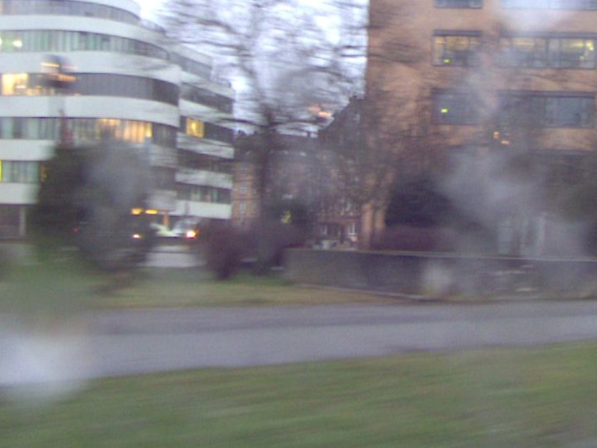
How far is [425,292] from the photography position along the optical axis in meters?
16.9

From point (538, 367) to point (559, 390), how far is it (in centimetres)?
119

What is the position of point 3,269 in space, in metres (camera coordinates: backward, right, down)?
(-16.69, -5.33, 0.79)

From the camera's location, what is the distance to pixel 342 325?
11932 millimetres

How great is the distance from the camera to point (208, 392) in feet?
22.5

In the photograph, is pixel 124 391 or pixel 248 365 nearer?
pixel 124 391

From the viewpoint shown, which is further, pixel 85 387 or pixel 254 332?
pixel 254 332

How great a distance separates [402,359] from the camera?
8.76m

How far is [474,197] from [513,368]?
65.3 feet

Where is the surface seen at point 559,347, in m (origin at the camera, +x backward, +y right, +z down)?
(-10.16, 2.98, 1.35)

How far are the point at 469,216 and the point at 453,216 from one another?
4.72 ft

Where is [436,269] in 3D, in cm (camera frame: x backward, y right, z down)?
(-1698, 261, 83)

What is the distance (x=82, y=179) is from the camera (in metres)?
19.3

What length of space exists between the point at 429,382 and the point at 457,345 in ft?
8.76

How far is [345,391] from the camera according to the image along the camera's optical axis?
720 cm

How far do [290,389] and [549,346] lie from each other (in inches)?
167

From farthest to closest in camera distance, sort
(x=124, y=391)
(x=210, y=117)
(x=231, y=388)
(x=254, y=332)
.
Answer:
(x=210, y=117), (x=254, y=332), (x=231, y=388), (x=124, y=391)

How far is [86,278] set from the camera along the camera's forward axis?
17.5 meters

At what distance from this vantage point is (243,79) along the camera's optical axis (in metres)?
19.3

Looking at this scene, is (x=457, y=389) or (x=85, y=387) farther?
(x=457, y=389)

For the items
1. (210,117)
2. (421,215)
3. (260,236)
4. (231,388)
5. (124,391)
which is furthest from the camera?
(421,215)

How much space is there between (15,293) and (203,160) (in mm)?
6459

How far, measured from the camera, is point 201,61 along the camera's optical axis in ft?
69.1
